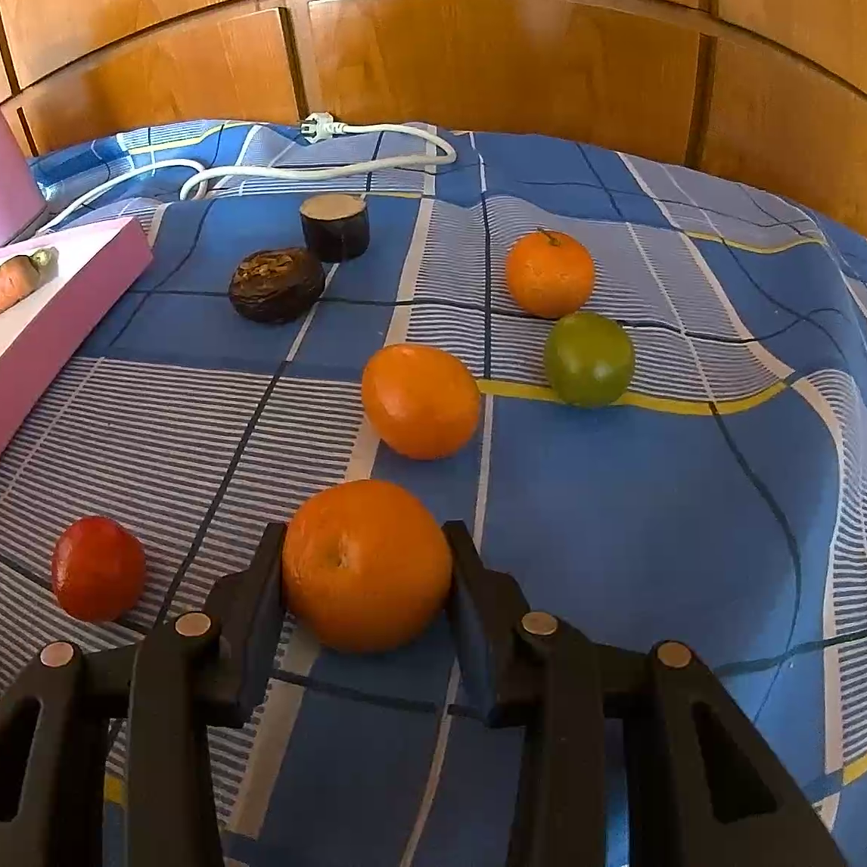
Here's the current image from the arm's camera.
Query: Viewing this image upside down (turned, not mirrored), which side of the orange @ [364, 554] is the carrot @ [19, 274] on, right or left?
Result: Right
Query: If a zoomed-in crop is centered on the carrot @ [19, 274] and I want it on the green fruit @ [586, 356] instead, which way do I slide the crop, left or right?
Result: Right
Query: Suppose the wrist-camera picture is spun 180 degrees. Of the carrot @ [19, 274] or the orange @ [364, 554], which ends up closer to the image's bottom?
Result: The carrot
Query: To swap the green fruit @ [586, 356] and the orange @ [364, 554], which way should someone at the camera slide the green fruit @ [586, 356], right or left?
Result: Left
